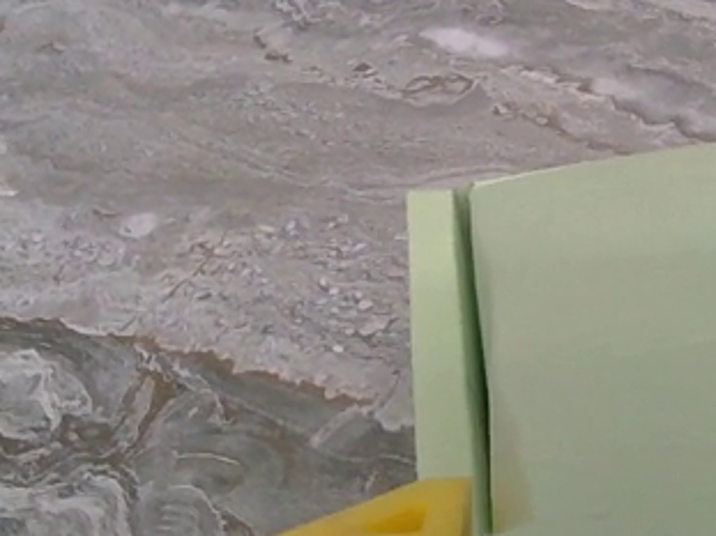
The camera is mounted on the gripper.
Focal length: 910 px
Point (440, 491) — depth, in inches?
3.4in
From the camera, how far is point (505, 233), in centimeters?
13.8cm
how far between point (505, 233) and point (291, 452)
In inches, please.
3.0in
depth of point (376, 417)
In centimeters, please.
19.0cm
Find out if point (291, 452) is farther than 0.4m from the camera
no
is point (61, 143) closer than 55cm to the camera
yes
